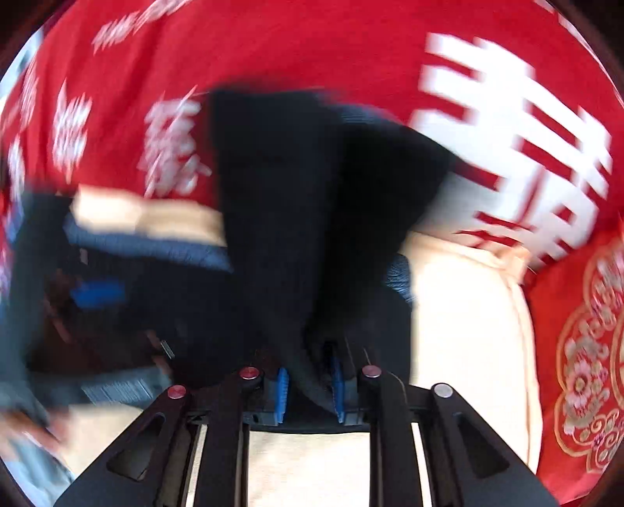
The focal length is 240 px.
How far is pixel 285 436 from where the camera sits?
0.176m

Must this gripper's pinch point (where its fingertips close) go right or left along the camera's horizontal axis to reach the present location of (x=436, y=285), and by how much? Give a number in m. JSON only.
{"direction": "right", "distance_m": 0.155}

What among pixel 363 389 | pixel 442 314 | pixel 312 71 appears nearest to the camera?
pixel 363 389

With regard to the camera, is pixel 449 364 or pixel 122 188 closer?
pixel 449 364

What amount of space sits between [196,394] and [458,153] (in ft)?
0.952

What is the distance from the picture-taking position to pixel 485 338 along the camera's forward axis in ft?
0.733

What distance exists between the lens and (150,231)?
284mm

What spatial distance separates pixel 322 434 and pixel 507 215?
1.108ft

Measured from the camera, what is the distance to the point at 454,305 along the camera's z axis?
0.797 feet

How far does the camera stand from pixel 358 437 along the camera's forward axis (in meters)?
0.175

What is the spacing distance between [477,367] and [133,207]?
1.738ft

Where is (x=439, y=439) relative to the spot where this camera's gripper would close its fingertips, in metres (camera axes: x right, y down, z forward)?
(0.040, 0.016, -0.079)

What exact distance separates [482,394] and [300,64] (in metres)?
0.396

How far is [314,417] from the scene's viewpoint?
17.0 centimetres

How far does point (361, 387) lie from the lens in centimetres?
7.5

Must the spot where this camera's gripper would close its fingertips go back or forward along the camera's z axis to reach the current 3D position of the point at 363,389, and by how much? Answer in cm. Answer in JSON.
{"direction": "back", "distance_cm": 5.5}

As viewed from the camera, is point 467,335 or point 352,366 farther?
point 467,335

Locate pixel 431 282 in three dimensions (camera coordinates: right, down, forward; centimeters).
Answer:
(14.9, 1.8, 25.6)

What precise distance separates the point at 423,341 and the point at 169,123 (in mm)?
387

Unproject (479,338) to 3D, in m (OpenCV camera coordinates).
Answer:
(0.210, 0.087, 0.223)

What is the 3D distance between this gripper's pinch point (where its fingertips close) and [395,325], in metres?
0.134

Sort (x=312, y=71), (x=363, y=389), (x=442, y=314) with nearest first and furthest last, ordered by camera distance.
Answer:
1. (x=363, y=389)
2. (x=312, y=71)
3. (x=442, y=314)

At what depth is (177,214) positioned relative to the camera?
0.296 meters

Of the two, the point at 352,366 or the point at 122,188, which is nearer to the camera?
the point at 352,366

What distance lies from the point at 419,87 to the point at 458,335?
10.43 inches

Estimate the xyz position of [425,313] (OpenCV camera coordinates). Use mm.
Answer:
(133, 52, 238)

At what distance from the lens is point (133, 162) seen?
0.872 ft
